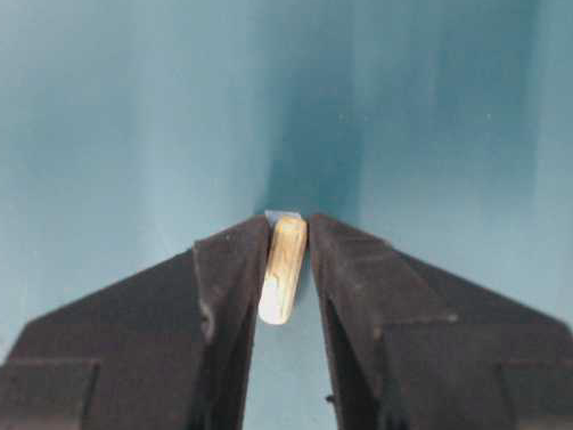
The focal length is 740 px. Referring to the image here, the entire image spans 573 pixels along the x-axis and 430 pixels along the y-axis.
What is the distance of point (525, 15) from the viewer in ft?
0.522

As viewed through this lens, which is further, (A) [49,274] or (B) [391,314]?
(A) [49,274]

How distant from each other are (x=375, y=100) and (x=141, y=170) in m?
0.055

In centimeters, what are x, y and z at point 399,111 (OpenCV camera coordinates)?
(2.5, -2.3, 16.5)

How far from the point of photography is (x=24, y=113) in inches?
6.55

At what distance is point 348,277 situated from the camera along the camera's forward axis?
12.5 centimetres

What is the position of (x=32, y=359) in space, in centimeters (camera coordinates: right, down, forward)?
(-2.8, 1.6, 8.2)

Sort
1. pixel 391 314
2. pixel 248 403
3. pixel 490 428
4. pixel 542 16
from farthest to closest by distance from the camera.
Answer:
pixel 248 403 → pixel 542 16 → pixel 391 314 → pixel 490 428

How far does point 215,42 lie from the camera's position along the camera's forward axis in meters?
0.161

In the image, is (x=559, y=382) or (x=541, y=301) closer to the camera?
(x=559, y=382)

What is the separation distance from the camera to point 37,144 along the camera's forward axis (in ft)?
0.552

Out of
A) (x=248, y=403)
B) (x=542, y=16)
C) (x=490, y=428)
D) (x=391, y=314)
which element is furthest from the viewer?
(x=248, y=403)

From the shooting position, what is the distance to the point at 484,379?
0.262 ft

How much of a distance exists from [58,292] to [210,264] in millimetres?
73

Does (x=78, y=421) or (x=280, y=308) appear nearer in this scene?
(x=78, y=421)

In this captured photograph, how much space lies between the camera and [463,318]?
0.093 meters

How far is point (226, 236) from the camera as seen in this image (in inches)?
5.42

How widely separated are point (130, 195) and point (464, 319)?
10.0 centimetres

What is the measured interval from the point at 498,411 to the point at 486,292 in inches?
1.09

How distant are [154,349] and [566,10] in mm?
119

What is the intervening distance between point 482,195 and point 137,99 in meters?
0.082

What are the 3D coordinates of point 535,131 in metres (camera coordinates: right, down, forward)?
(0.056, -0.019, 0.166)

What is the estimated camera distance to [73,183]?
171mm
